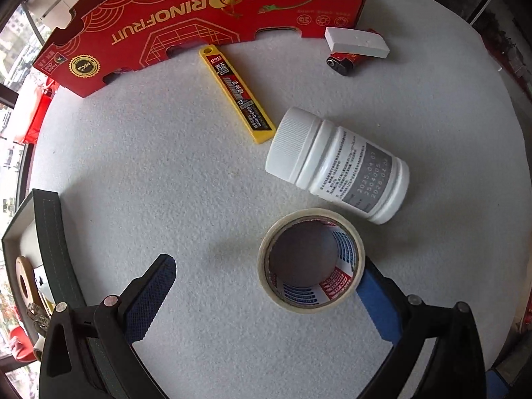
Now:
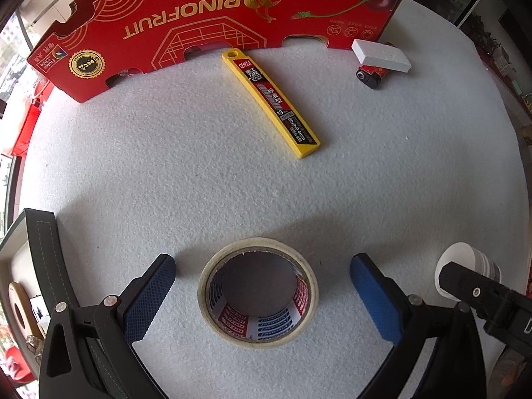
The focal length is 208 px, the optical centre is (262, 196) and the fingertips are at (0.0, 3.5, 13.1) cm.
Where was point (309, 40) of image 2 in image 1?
[283, 32]
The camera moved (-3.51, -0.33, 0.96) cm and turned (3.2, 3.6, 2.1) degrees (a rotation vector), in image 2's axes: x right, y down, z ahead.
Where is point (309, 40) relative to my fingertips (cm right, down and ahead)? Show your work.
Same point in image 1: (283, 32)
Lens distortion: too large to triangulate
Estimated depth: about 13.6 cm
Right of the camera: about 4.0 cm
Down from the camera: about -13.2 cm
From the fingertips = (right, down, depth) - fingertips = (4.0, -13.2, 13.6) - (0.0, 3.5, 13.1) = (4.0, -16.7, 0.5) cm
Would closing now pinch that exact spot? no
